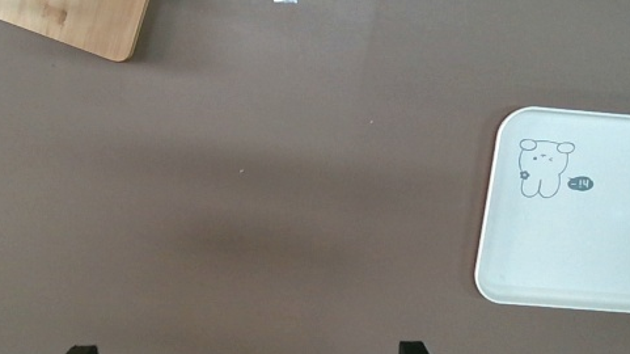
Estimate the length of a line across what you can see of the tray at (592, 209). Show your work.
True size ≈ 22.0 cm
Edges: (586, 308), (600, 113)
Size in pixels = √((600 − 586)² + (308 − 113)²) = 196 px
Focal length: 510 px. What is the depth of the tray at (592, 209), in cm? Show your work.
Distance = focal length × true size / size in pixels = 510 × 22.0 / 196 = 57.2 cm
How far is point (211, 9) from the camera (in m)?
0.51
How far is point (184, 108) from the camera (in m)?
0.53
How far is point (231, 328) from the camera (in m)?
0.58
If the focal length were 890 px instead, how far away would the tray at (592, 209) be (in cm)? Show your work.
Distance = focal length × true size / size in pixels = 890 × 22.0 / 196 = 99.9 cm
